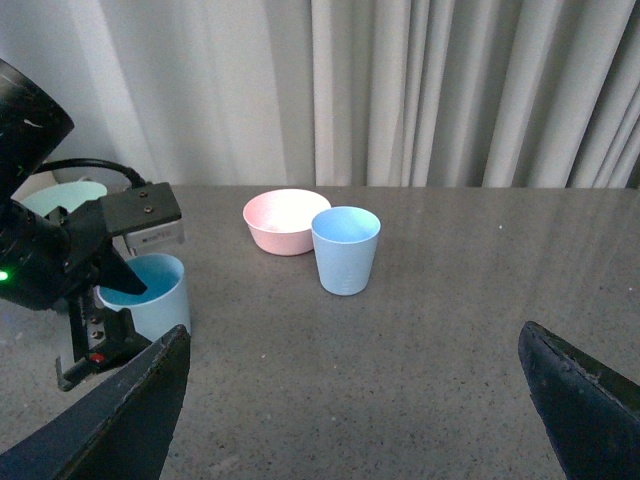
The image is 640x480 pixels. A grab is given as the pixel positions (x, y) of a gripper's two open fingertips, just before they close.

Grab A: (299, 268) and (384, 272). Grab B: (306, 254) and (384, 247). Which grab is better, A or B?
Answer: B

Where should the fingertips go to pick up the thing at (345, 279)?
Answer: [[305, 243], [384, 245]]

